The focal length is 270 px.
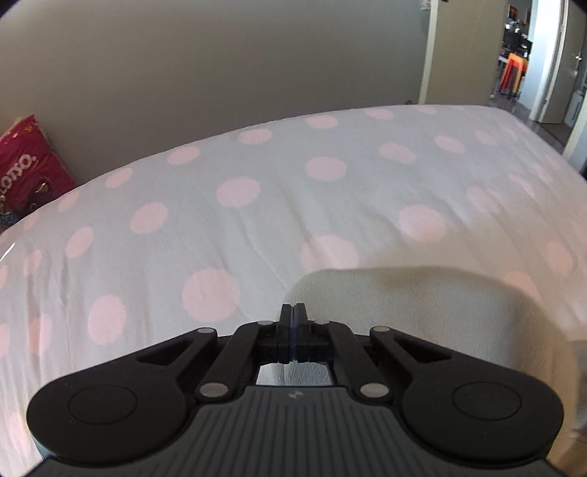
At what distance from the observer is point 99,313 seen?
280mm

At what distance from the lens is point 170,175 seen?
0.438 meters

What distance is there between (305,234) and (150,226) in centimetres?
22.9

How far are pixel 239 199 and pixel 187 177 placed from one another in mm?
122

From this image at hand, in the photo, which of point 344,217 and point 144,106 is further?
point 144,106

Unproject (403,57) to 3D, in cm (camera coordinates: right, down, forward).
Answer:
(55.7, -96.7, 107.1)

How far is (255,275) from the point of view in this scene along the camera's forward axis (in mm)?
311

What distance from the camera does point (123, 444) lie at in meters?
0.036

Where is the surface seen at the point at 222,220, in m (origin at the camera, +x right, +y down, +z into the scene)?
(-0.098, -0.036, 0.366)

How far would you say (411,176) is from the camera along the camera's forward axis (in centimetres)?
40.9

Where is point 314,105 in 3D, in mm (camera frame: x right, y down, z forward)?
(98, -690, 1210)

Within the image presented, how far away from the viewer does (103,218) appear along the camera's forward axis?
385 mm

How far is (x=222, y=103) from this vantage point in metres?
1.072

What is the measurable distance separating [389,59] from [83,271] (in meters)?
1.465

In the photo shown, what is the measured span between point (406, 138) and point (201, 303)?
0.468 m

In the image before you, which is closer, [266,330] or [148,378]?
[148,378]

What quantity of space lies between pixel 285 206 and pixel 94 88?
111.5 centimetres

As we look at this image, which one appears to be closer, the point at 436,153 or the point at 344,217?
the point at 344,217

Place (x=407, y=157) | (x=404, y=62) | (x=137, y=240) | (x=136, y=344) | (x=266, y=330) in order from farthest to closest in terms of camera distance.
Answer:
(x=404, y=62) > (x=407, y=157) > (x=137, y=240) > (x=136, y=344) > (x=266, y=330)

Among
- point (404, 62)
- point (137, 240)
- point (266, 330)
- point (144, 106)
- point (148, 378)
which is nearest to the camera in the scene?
point (148, 378)

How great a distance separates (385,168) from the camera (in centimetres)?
42.1

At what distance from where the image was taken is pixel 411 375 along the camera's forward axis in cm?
6.4

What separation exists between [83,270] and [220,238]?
0.229m
